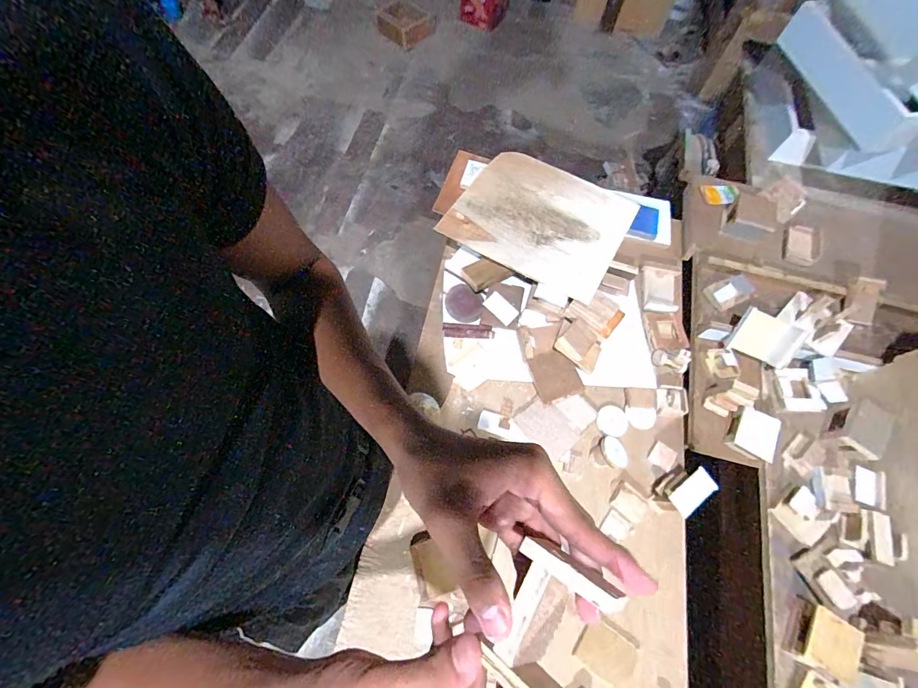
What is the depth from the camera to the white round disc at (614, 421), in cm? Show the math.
Edge pixels: (595, 422), (628, 422)
Actual span parallel to the image plane ~ 6.2 cm
Span in the image = 628 - 595 = 33 px
Focal length ~ 400 px
Depth = focal length * actual span / span in the image = 400 * 6.2 / 33 = 75.2 cm
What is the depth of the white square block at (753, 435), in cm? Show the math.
Edge pixels: (729, 425), (778, 443)
Actual span parallel to the image plane ~ 9.1 cm
Span in the image = sqrt((778 - 729)**2 + (443 - 425)**2) = 52 px
Depth = focal length * actual span / span in the image = 400 * 9.1 / 52 = 70.0 cm
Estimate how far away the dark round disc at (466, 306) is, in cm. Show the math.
Edge pixels: (463, 284), (463, 323)
Actual span parallel to the image plane ~ 8.1 cm
Span in the image = 323 - 284 = 39 px
Depth = focal length * actual span / span in the image = 400 * 8.1 / 39 = 83.1 cm
